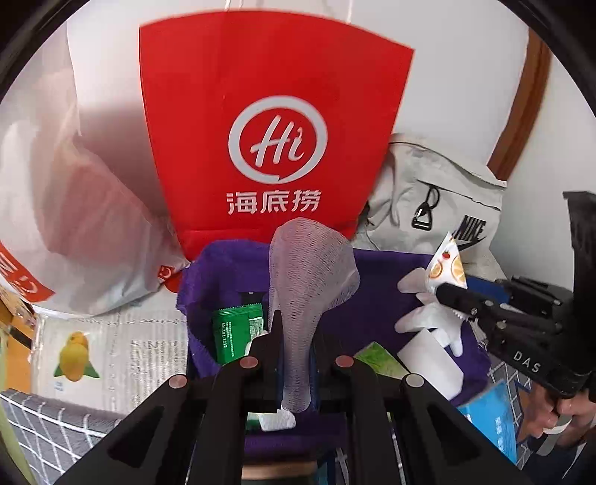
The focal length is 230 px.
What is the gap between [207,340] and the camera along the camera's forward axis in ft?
0.63

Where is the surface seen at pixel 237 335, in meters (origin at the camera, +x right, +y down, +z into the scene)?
(-0.057, 0.076, 0.214)

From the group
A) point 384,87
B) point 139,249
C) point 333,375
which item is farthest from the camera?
point 139,249

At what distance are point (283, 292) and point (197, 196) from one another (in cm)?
14.9

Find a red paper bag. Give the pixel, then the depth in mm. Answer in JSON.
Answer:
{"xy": [276, 123], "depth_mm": 162}

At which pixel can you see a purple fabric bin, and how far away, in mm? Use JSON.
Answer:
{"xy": [224, 261], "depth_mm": 250}

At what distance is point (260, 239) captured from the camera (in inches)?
10.49

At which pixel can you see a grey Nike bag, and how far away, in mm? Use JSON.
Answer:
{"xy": [440, 198], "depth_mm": 265}

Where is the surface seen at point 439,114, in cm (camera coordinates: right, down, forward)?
(27.3, -27.2, 30.2)

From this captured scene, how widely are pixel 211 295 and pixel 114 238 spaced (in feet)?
0.39

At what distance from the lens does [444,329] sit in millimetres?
209

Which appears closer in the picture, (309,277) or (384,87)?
(309,277)

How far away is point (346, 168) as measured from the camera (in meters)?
0.21

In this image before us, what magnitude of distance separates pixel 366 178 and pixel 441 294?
0.466 ft

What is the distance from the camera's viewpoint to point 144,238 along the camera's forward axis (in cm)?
21.0

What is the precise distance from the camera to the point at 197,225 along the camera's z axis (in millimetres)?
235

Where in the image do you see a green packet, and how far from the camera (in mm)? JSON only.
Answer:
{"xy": [237, 332], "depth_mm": 216}

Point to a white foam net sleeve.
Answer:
(309, 284)

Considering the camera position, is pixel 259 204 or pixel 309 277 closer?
pixel 309 277

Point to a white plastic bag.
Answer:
(75, 209)

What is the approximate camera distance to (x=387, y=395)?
0.07 metres

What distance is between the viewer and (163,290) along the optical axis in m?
0.24

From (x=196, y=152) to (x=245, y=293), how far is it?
158mm
